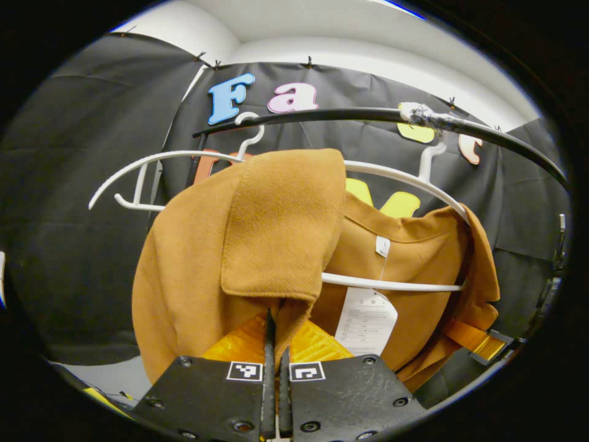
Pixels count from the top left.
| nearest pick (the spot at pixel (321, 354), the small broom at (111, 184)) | no small broom in view |
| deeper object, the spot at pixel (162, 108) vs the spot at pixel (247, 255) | the spot at pixel (162, 108) |
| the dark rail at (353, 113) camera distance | 16.4 cm |
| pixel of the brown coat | (182, 264) |
